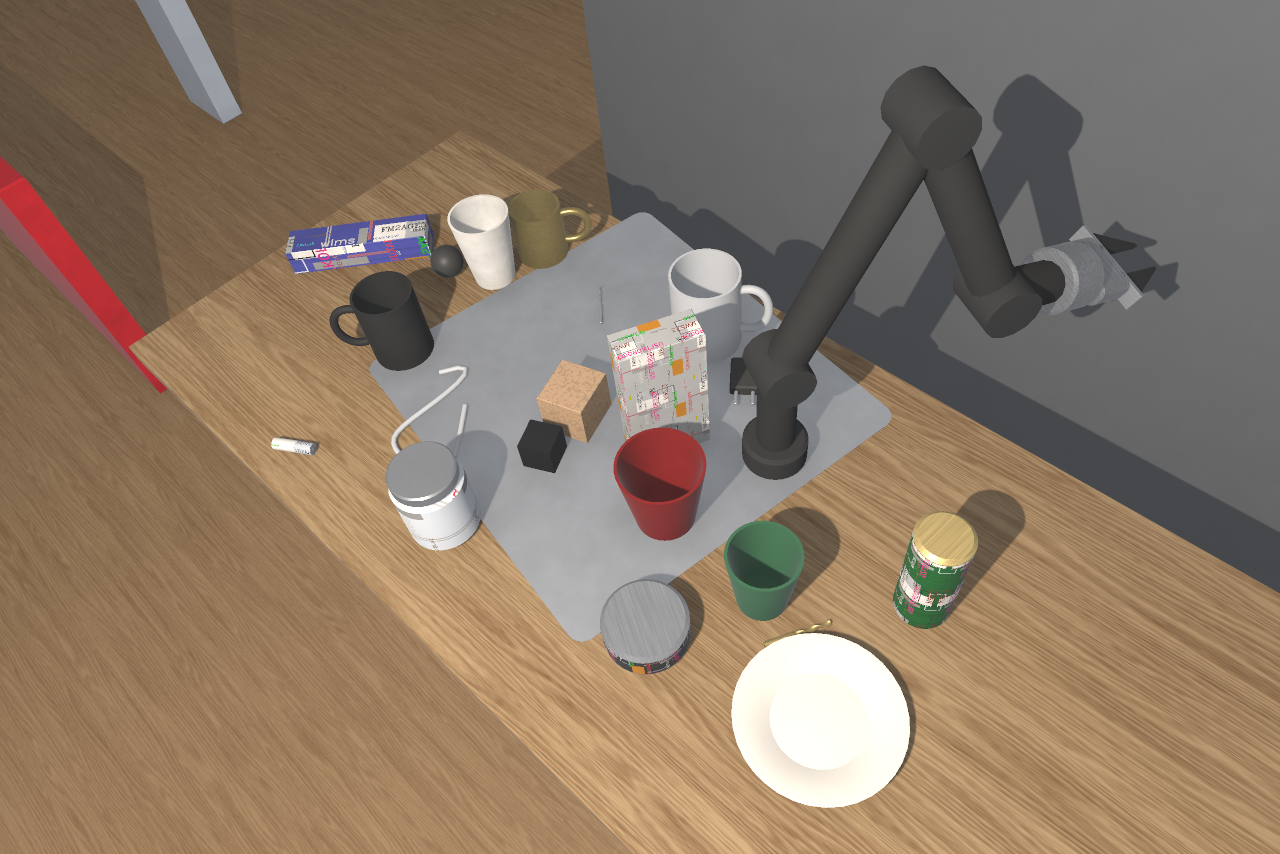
> How much larger is the depth of the cup located at (661, 479) than that of the can located at (934, 568)? Answer in a sentence.
Depth-wise, the cup located at (661, 479) exceeds the can located at (934, 568) by 8 inches.
> Can you tell if point (973, 220) is more than 20 inches away from the camera? Write 1 for yes and 0 for no.
1
> So how far is the can located at (934, 568) from point (52, 125)? Tell me briefly.
The can located at (934, 568) and point (52, 125) are 136 inches apart.
> What's the depth of point (179, 246) in this frame? Answer in a sentence.
The estimated depth of point (179, 246) from the camera is 104 inches.
> Give the depth of point (1033, 420) relative to the camera. Tell me briefly.
Looking through the camera, point (1033, 420) is about 53 inches away.
> Is point (52, 125) more in the foreground than point (221, 622)? Write 1 for yes and 0 for no.
0
> Guess how far point (588, 305) is from the lens. Tell me briefly.
From the lens, point (588, 305) is about 45 inches away.
